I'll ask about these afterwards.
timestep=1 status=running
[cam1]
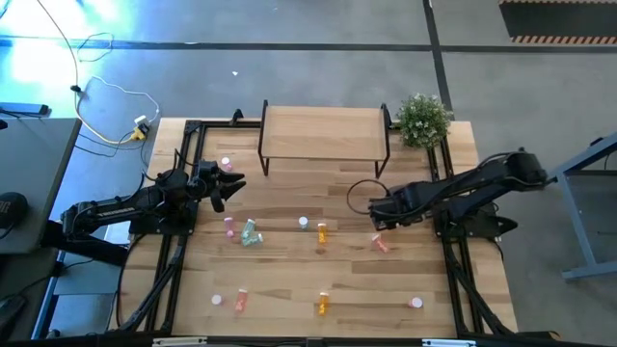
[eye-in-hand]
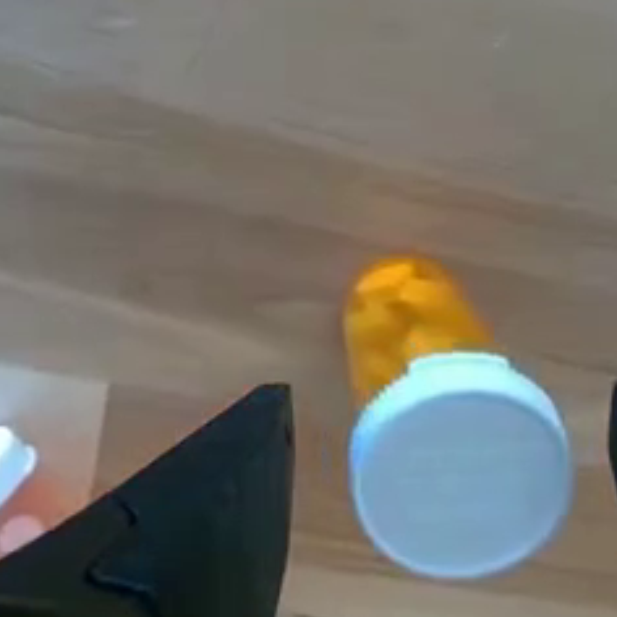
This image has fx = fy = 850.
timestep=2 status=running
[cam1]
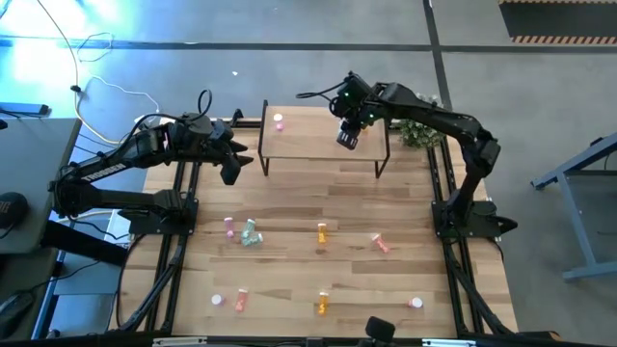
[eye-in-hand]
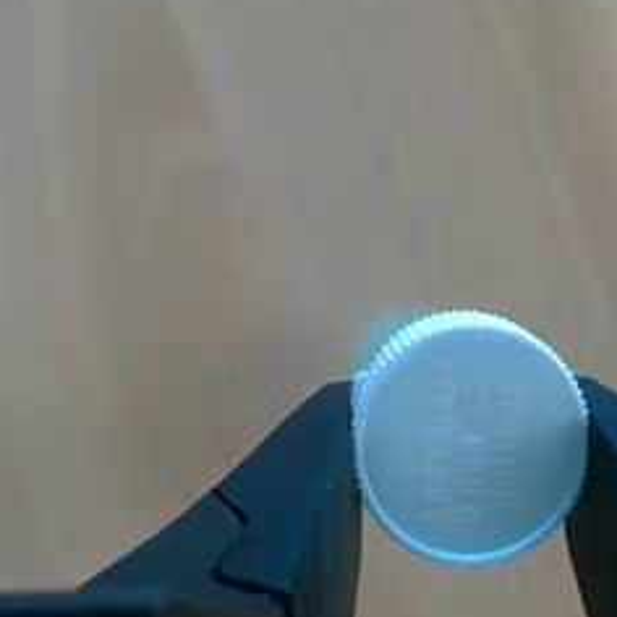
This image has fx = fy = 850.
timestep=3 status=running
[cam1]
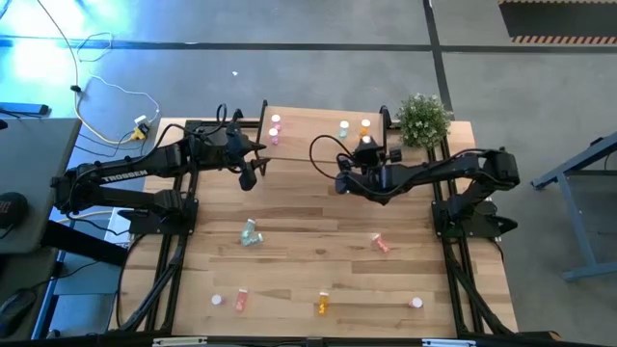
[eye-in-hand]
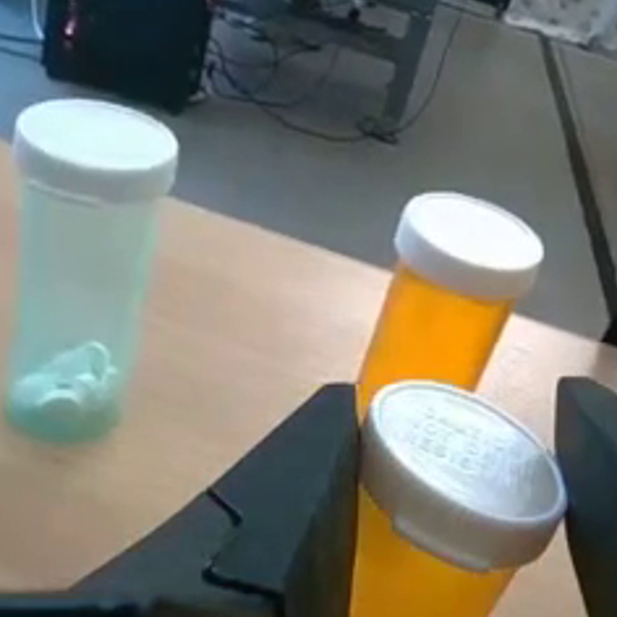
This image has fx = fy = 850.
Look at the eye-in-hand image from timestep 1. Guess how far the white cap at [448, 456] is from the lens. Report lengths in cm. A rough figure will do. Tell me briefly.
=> Seen from the camera, the white cap at [448, 456] lies at a depth of 10 cm.
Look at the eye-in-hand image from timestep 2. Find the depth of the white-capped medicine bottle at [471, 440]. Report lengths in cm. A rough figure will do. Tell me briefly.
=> The distance from the camera to the white-capped medicine bottle at [471, 440] is 9 cm.
